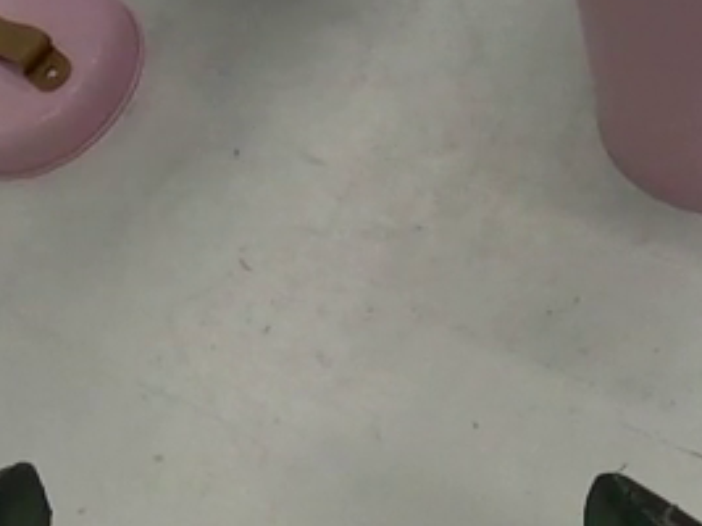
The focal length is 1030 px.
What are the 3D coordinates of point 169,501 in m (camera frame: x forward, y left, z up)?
(0.390, 0.070, -0.092)

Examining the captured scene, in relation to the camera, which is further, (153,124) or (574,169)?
(153,124)

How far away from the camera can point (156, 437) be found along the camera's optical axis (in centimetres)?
40.6

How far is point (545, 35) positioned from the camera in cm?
43.6

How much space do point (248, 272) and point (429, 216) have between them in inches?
3.09

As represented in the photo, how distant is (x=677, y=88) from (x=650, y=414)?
10.7 centimetres

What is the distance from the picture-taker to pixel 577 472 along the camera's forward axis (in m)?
0.345

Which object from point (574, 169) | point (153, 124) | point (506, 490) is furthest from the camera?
point (153, 124)

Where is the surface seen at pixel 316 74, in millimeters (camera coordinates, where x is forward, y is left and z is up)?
(466, 15, 82)

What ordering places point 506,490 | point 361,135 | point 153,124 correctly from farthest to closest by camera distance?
1. point 153,124
2. point 361,135
3. point 506,490

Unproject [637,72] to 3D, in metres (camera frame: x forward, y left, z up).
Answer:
(0.331, -0.090, 0.059)

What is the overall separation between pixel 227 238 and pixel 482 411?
0.139 meters

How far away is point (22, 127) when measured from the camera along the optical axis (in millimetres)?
480

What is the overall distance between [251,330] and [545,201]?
0.126m

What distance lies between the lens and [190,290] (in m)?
0.434

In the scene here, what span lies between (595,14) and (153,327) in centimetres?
21.5

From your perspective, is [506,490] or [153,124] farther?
[153,124]

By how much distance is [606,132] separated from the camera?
39.1cm

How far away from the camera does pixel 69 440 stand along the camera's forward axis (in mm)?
419

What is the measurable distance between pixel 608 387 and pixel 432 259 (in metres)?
0.087

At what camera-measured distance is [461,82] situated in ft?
1.439

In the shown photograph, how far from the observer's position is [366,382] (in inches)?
15.25

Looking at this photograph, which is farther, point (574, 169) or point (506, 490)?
point (574, 169)
